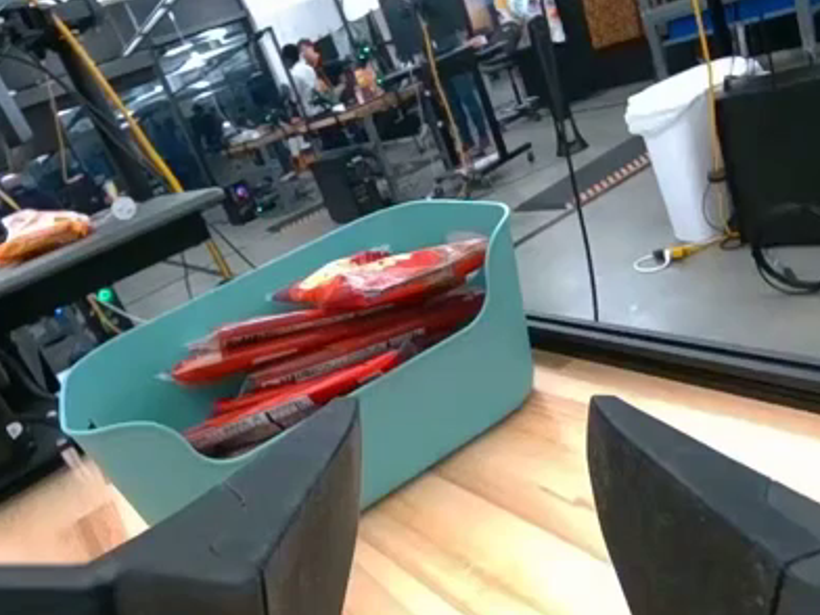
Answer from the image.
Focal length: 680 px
Compared with the jaws, the bags near (350, 323) is off to the left.
The basket near (321, 373) lies at roughly 394 millimeters from the camera.
With respect to the fingers, the basket near (321, 373) is located on the left.
Along the camera's viewing axis, the bags near (350, 323) is 417 millimeters out.
